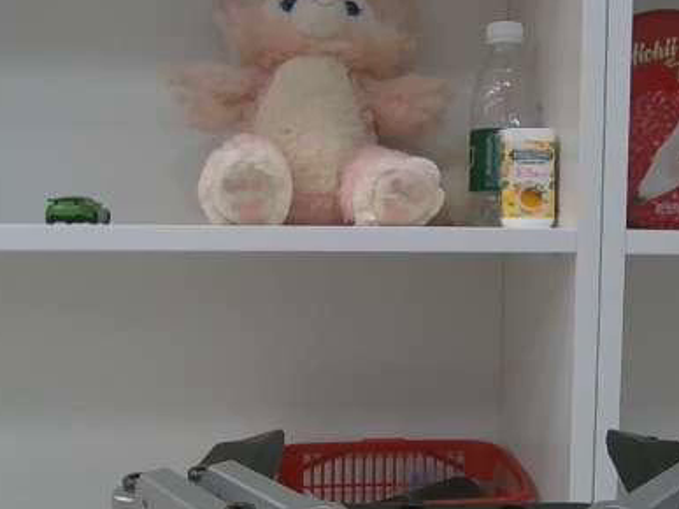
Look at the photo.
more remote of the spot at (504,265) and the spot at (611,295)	the spot at (504,265)
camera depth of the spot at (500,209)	55.6 centimeters
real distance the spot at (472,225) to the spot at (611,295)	15.2 centimeters
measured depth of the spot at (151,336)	74.3 centimeters
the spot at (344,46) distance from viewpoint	62.5 centimeters
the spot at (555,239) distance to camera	49.8 centimeters
